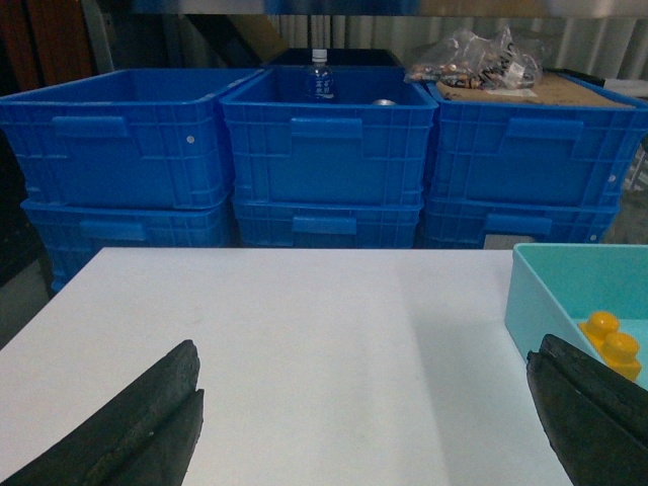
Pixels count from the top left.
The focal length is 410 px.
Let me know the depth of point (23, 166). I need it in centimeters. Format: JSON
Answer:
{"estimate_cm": 61.5}
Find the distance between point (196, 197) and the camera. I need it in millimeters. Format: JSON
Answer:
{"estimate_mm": 616}
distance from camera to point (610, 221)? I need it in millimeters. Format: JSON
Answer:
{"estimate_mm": 674}
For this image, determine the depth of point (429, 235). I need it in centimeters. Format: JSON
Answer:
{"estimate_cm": 72.5}
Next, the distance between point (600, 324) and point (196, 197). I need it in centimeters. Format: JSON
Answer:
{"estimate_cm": 53.8}
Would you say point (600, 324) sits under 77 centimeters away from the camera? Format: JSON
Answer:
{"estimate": true}
